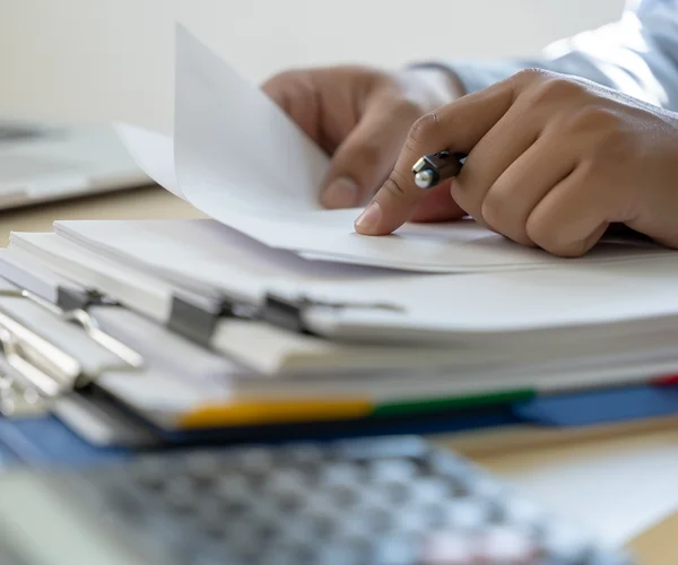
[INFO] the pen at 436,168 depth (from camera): 0.60 metres.
